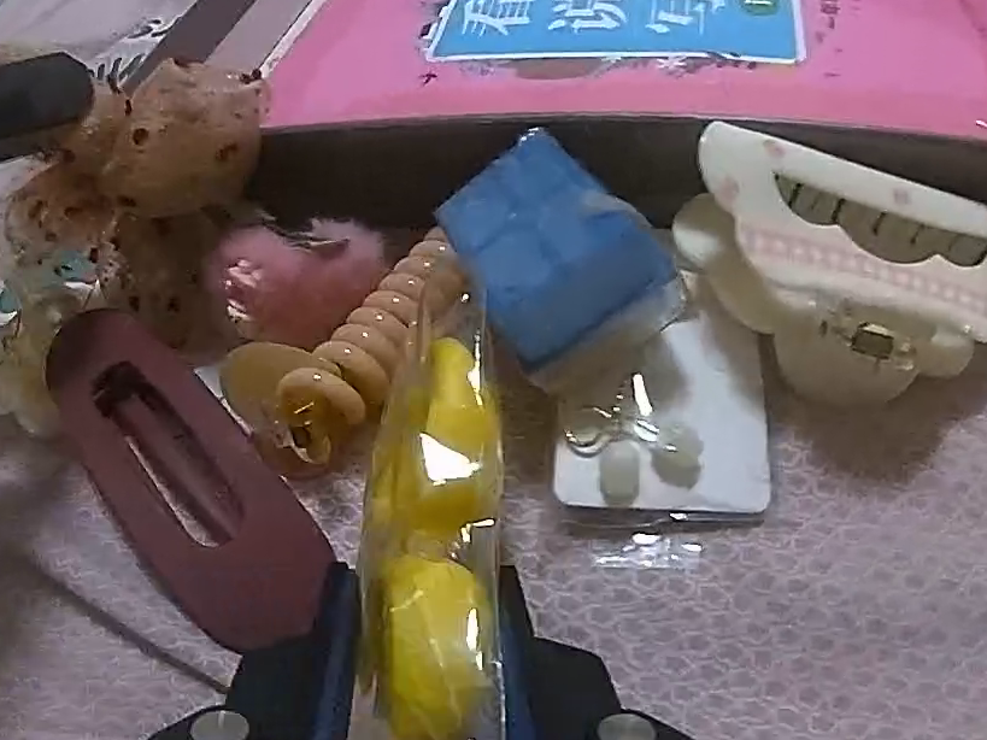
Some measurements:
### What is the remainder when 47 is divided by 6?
The remainder is 5.

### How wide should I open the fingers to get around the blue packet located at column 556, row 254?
3.0cm

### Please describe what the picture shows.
The picture shows a gripper above a pale patterned surface on which hair accessories, a blue block-shaped item and other small objects are gathered in front of a pink item with a dark side.

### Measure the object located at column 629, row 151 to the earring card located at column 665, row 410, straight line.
5.3cm

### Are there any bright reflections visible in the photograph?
Yes, bright glare is visible on several shiny surfaces.

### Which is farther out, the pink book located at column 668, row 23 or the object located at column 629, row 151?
The pink book

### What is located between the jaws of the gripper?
A yellow item in clear, shiny plastic wrapping is between the jaws.

